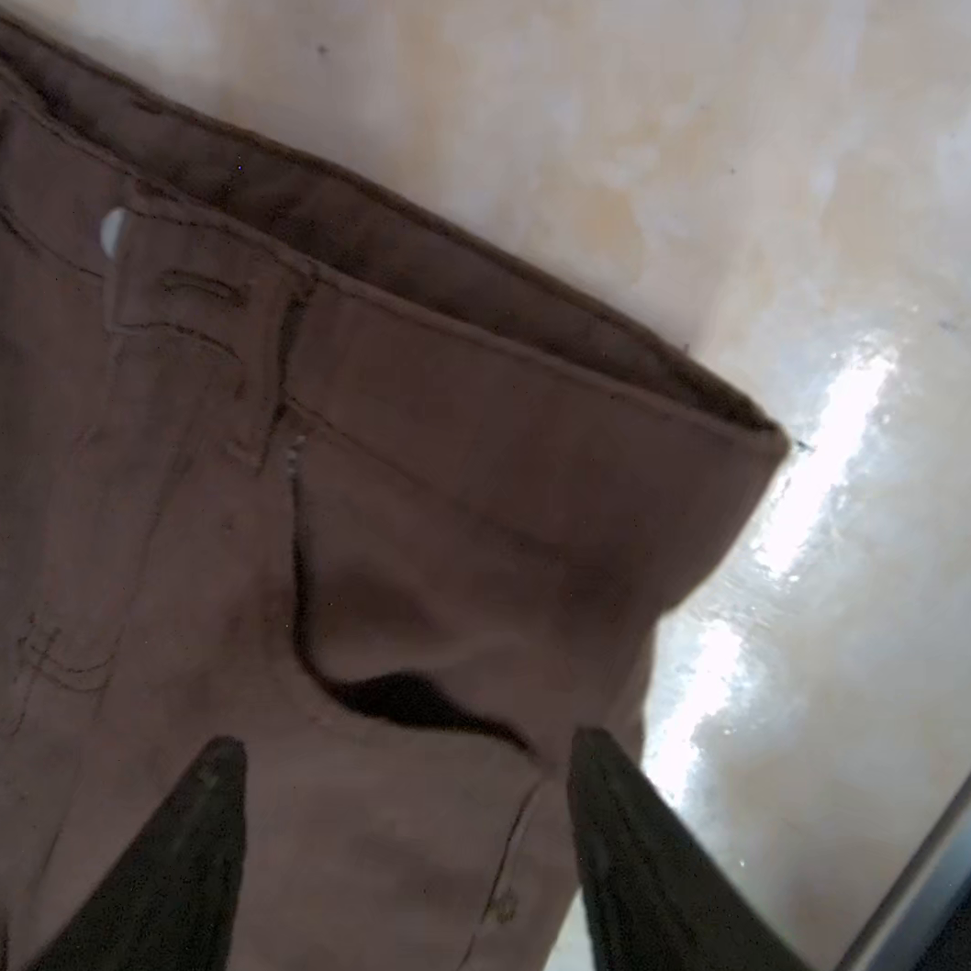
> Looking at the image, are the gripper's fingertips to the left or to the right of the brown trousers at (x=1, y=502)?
right
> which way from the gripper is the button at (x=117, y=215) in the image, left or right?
left
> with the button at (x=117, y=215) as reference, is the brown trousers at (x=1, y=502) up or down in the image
down
